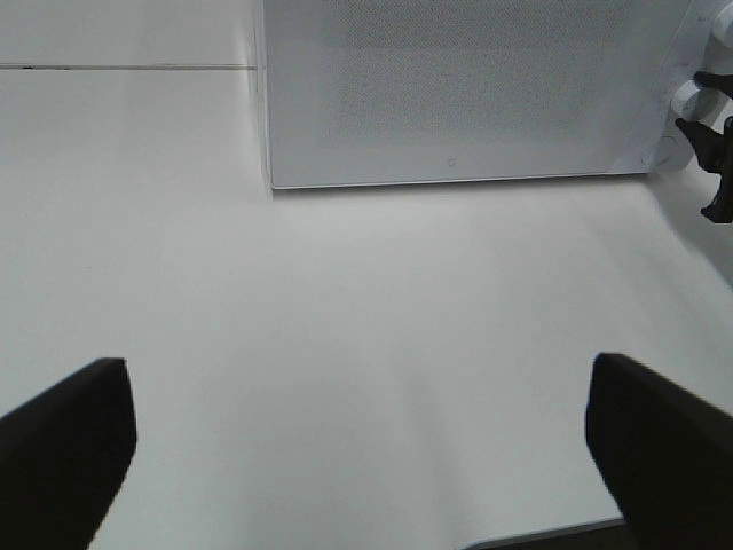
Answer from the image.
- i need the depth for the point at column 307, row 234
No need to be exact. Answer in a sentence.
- Along the camera's viewing axis, the point at column 307, row 234 is 50 cm out.
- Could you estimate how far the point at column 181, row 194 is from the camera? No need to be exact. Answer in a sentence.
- Relative to the camera, the point at column 181, row 194 sits at a depth of 52 cm.
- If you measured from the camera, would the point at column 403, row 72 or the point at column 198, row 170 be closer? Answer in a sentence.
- Checking the point at column 403, row 72 against the point at column 198, row 170, the one with less depth is the point at column 403, row 72.
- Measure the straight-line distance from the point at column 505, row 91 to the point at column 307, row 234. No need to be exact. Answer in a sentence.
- The point at column 505, row 91 and the point at column 307, row 234 are 21 cm apart.
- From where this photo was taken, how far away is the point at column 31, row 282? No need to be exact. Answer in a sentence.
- The point at column 31, row 282 sits 44 cm from the camera.
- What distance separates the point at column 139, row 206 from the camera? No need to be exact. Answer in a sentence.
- The distance from the camera to the point at column 139, row 206 is 50 cm.
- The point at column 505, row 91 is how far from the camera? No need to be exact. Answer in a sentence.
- The depth of the point at column 505, row 91 is 47 cm.
